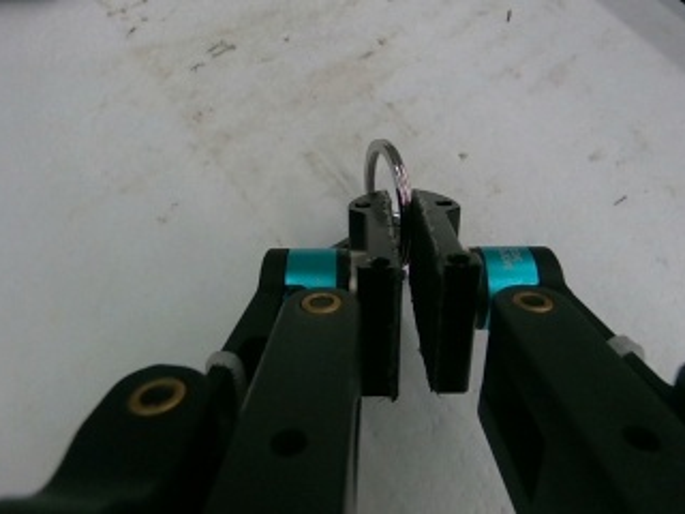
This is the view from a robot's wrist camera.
Query: camera to the spot at pixel (193, 228) distance pls
1) 0.23 m
2) 0.12 m
3) 0.44 m
Result: 2) 0.12 m
Query: Could you estimate how far the spot at pixel (56, 273) is from the camera?
1) 0.12 m
2) 0.06 m
Result: 1) 0.12 m
Query: I'd like the distance from the camera to the spot at pixel (442, 373).
1) 0.04 m
2) 0.09 m
Result: 2) 0.09 m
